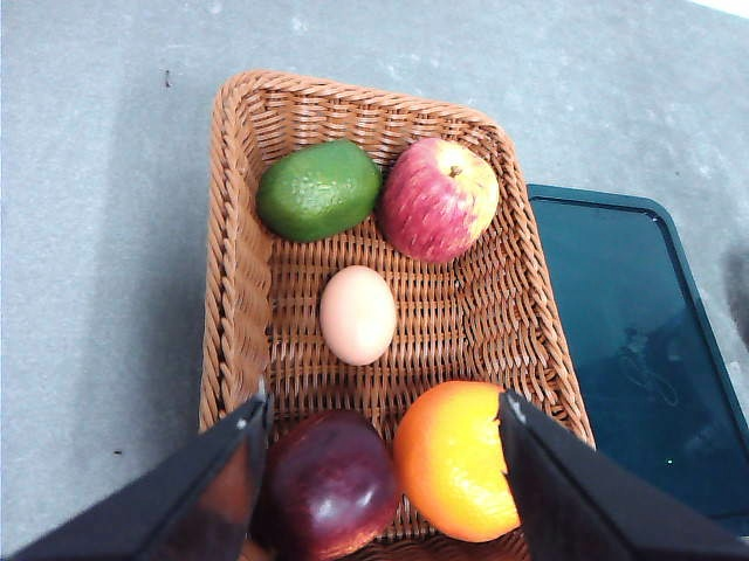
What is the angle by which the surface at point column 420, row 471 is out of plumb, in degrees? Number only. 31
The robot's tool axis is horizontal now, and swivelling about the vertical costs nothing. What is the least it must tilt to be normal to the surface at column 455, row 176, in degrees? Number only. 81
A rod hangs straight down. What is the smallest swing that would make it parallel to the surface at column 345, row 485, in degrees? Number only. 81
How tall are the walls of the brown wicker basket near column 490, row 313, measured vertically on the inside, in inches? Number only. 2
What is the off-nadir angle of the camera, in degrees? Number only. 32
